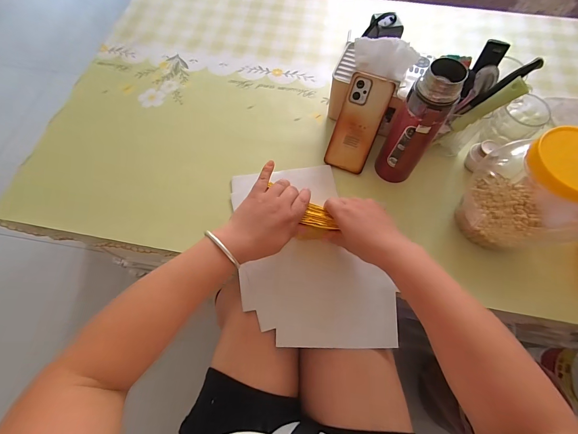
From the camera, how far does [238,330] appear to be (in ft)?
1.460

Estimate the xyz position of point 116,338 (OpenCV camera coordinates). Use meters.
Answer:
(-0.180, 0.126, 0.299)

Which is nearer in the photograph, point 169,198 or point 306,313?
point 306,313

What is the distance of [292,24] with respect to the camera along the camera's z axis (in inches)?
29.35

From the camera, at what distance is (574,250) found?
471mm

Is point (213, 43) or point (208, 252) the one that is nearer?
point (208, 252)

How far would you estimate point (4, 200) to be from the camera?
519mm

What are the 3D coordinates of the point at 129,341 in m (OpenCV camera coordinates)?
(-0.172, 0.134, 0.309)

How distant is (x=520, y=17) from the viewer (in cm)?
71.2

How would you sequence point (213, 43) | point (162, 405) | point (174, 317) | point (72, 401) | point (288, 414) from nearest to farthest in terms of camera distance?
point (72, 401) → point (174, 317) → point (288, 414) → point (162, 405) → point (213, 43)

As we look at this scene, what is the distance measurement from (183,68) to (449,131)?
0.592 meters

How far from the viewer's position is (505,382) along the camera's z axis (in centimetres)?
26.9

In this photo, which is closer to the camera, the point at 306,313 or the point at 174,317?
the point at 174,317

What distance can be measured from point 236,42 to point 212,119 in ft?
0.800

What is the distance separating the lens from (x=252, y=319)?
44.9cm

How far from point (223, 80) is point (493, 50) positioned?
51.7 centimetres

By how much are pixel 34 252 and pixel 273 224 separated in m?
1.188

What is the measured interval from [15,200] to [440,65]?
0.717 m

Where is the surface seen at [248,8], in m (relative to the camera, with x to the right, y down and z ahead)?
(-0.108, -0.555, 0.765)

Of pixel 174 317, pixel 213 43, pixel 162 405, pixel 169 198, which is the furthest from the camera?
pixel 213 43

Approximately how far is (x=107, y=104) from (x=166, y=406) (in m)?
0.590

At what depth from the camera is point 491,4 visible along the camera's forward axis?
1.069m

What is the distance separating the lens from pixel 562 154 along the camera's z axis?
331 mm
